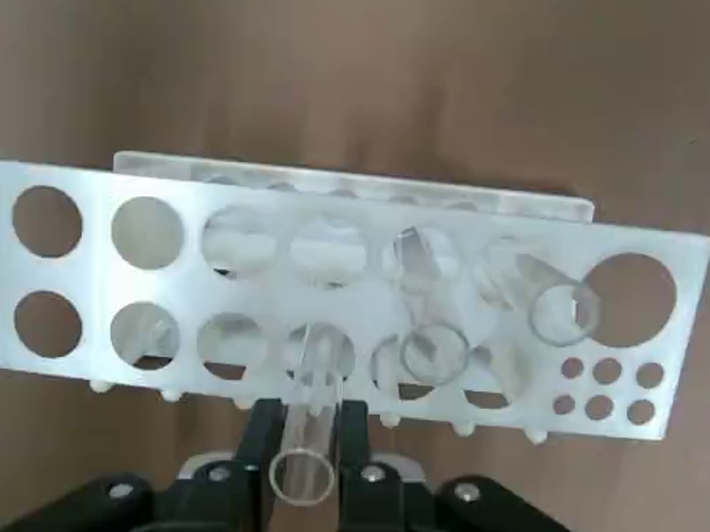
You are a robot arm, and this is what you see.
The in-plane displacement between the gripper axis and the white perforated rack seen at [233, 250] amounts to twenty-seven millimetres to the left and forty-seven millimetres up.
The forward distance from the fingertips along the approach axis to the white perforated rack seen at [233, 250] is twenty-eight millimetres.
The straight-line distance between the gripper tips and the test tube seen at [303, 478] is twenty-six millimetres.
